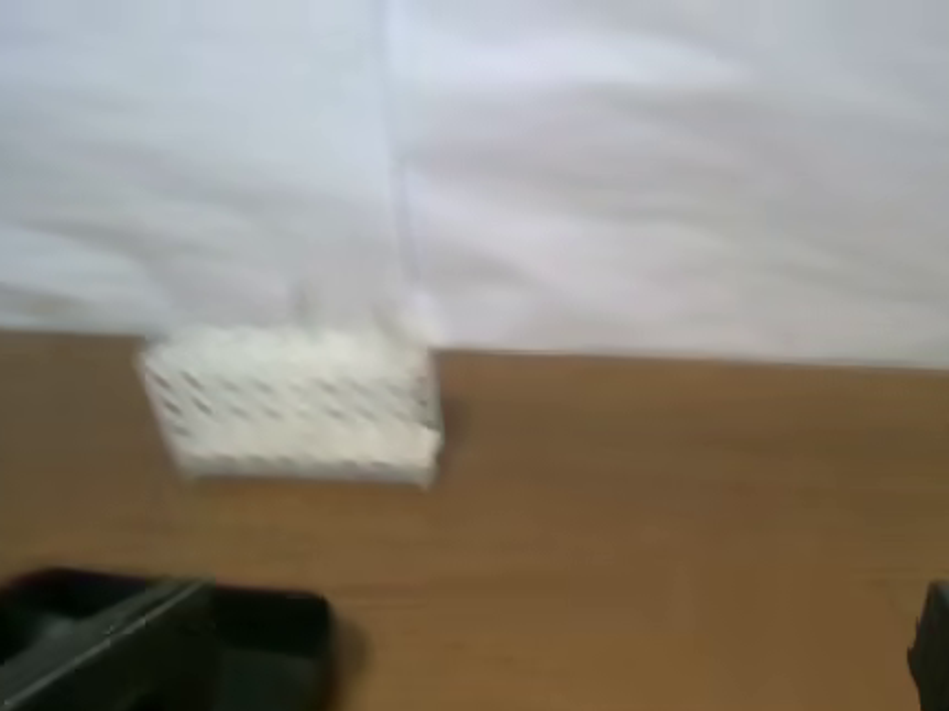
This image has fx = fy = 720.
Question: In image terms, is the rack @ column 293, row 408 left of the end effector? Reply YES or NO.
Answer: YES

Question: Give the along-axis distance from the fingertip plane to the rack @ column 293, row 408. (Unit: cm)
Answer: 30.9

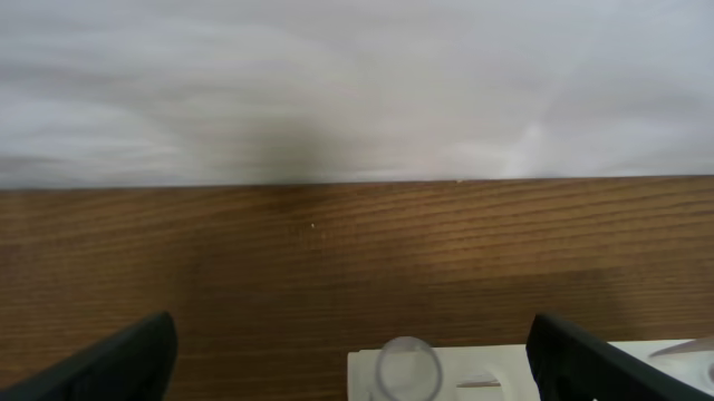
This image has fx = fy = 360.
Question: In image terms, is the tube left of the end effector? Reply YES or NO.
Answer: NO

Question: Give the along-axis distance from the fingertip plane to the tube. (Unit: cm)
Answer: 7.3

